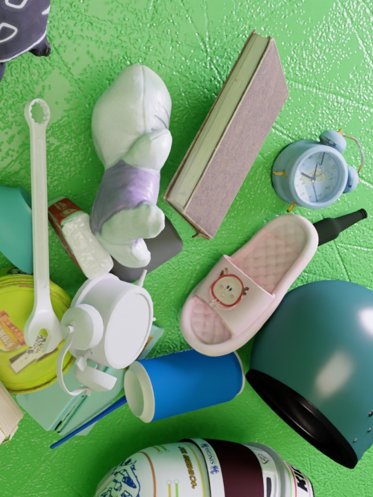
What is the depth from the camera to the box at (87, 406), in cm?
83.5
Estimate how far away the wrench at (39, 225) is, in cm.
68.0
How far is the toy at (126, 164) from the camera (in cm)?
68.4
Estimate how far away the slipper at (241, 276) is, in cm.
81.2
